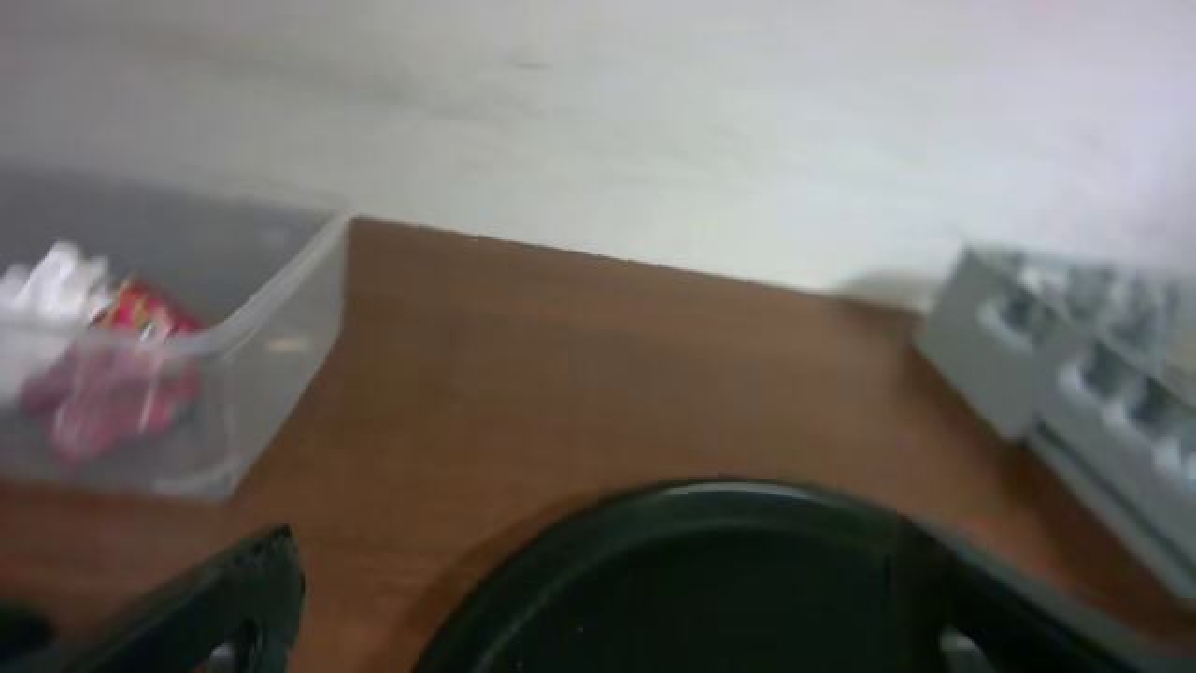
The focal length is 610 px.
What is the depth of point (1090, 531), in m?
0.392
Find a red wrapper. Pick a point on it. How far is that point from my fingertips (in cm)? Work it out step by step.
Where the fingertips would meet: pixel (594, 553), depth ≈ 9.5 cm
Red wrapper: pixel (114, 391), depth ≈ 23.7 cm
Ahead = object depth - fingertip depth = 23.7 - 9.5 = 14.2 cm
Right of the fingertips ≈ -19.1 cm
Down from the fingertips ≈ -1.3 cm
Total distance = √(ahead² + right² + down²) = √(14.2² + (-19.1)² + (-1.3)²) = 23.8 cm
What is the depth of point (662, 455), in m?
0.379
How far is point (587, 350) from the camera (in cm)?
46.6
